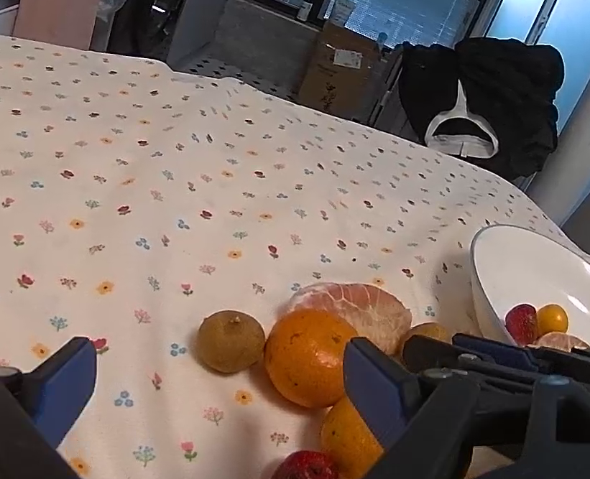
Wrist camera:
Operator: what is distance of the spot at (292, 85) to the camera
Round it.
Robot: The depth is 2.69 m.
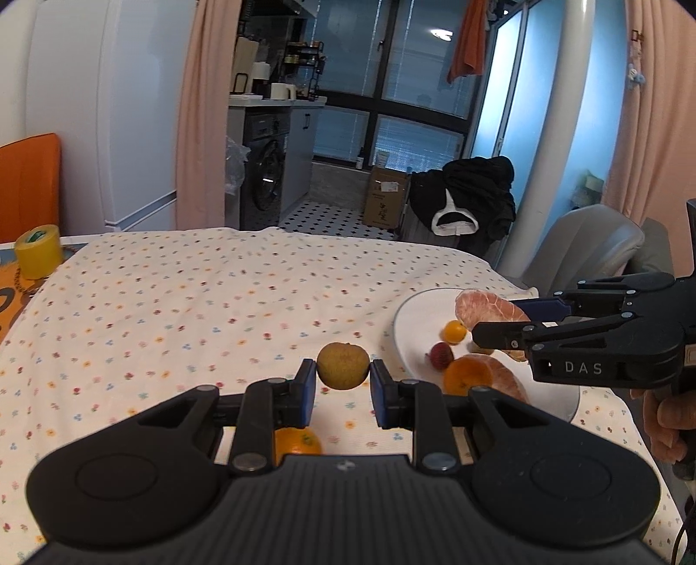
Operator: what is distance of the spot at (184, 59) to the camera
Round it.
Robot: The depth is 0.77 m.
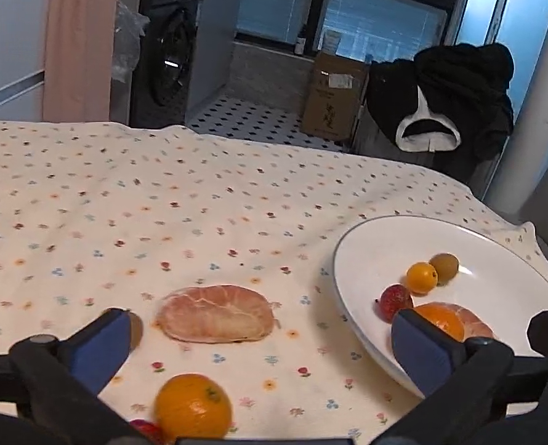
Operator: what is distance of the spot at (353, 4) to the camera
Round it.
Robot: The depth is 2.51 m.
